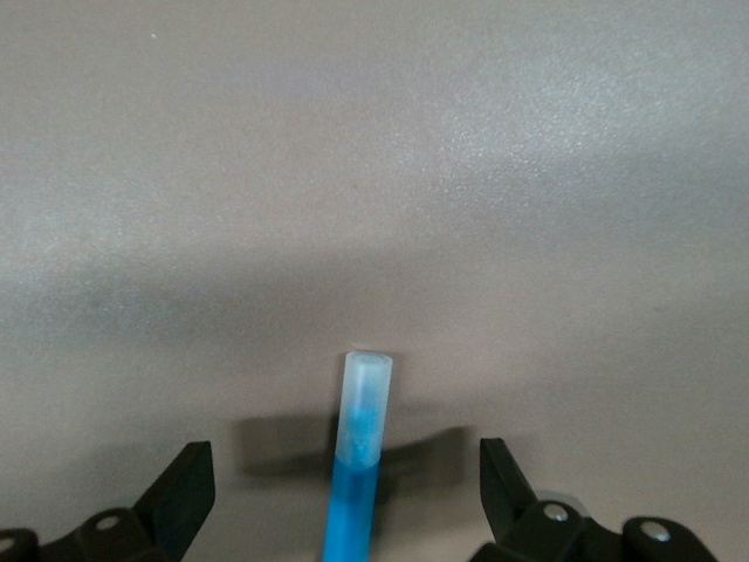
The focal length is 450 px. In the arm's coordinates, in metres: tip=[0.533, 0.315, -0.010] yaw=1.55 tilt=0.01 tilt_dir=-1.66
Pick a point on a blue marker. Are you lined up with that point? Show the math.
Blue marker: pixel (361, 451)
Where the gripper would land: (347, 447)
Gap right in the image: about 0.006 m
Gap up in the image: about 0.005 m
Image right, in the arm's axes = (cos(yaw), sin(yaw)) = (cos(1.55), sin(1.55)) = (0.021, 1.000)
Image up, in the arm's axes = (-sin(yaw), cos(yaw)) = (-1.000, 0.021)
Move = gap right * image right + gap up * image up = 0.006 * (0.021, 1.000) + 0.005 * (-1.000, 0.021) = (-0.005, 0.006) m
Target = tip + move = (0.533, 0.315) + (-0.005, 0.006) = (0.528, 0.321) m
Length of the move = sqrt((-0.005)^2 + 0.006^2) = 0.008 m
Lined up (within 0.02 m)? 0.008 < 0.02, so yes
